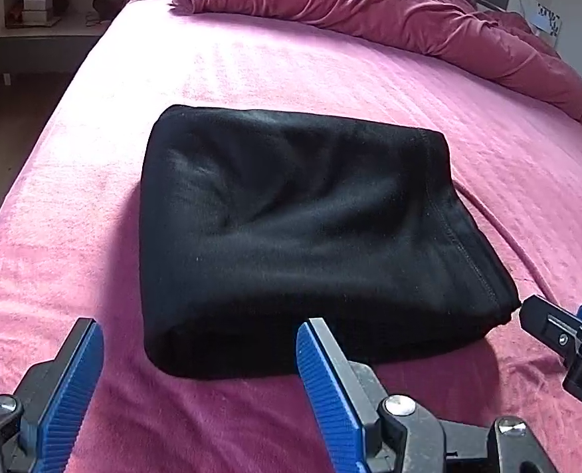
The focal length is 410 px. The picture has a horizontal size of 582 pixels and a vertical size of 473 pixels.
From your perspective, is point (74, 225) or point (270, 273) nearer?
point (270, 273)

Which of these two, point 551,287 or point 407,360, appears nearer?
point 407,360

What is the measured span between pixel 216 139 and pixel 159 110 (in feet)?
0.648

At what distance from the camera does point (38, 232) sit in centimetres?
29.8

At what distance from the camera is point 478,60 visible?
3.450ft

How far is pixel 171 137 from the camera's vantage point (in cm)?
32.1

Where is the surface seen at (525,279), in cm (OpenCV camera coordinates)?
(25.9, 4.9, 39.4)

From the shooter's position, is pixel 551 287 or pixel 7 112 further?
pixel 7 112

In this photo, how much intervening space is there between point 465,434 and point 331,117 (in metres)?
0.312

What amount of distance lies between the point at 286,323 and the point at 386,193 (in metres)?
0.160

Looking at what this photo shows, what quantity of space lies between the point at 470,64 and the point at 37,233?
118.1cm

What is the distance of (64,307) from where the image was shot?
0.253m

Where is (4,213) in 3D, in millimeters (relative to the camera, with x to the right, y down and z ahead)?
(-260, -18, 309)

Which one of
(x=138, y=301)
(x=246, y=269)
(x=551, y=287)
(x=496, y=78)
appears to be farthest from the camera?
(x=496, y=78)

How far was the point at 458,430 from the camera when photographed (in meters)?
0.080

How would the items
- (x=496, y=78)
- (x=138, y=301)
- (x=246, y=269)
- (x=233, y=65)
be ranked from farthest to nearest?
(x=496, y=78) → (x=233, y=65) → (x=138, y=301) → (x=246, y=269)

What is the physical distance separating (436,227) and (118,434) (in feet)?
0.911

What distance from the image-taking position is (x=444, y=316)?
246 millimetres

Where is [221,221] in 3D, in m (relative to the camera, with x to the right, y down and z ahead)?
(-0.046, -0.010, 0.273)

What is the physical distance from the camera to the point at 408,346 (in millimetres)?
274

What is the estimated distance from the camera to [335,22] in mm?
956

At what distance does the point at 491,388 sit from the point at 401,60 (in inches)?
33.22

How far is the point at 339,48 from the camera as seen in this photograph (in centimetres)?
85.3
